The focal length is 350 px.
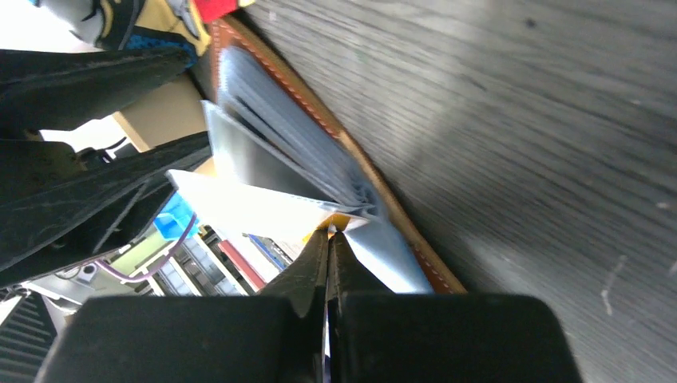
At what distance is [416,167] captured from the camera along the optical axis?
94 mm

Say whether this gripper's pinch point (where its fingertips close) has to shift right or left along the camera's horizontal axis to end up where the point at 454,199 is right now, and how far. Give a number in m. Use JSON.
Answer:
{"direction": "right", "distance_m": 0.034}

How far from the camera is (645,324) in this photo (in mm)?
70

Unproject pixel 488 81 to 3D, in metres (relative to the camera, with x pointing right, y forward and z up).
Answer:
(0.027, 0.061, 0.020)

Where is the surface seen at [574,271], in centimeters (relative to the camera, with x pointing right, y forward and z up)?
(5.3, 7.5, -1.7)

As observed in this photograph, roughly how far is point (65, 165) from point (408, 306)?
7.47 inches

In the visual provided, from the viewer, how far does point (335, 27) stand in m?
0.08

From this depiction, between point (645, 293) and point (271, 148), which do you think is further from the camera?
point (271, 148)

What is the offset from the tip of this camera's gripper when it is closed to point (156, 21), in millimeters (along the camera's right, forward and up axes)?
(-80, 9, 99)

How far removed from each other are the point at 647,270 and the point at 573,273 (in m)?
0.01

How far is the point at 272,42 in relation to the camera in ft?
0.35

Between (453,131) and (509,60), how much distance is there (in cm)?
2.1

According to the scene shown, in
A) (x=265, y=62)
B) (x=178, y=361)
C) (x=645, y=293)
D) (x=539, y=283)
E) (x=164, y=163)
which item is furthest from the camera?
(x=164, y=163)

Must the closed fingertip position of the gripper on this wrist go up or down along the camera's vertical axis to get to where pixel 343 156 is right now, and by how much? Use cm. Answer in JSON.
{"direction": "up", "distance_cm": 3.1}

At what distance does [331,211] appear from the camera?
0.374ft

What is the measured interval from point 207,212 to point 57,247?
0.07m

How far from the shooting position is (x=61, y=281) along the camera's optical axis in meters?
0.82

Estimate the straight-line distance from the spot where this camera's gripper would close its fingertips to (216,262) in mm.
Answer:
4455

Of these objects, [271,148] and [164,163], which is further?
[164,163]

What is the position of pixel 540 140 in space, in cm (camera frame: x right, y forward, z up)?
(3.7, 6.1, 1.0)

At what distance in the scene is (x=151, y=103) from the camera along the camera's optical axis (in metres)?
0.18

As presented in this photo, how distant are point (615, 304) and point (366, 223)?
6.8 cm

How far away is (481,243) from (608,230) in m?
0.03

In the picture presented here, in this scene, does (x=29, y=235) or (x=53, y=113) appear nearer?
(x=29, y=235)

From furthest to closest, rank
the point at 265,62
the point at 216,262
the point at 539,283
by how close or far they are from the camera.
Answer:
the point at 216,262 > the point at 265,62 > the point at 539,283

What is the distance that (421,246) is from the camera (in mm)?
113

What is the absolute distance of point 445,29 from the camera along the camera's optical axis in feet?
0.20
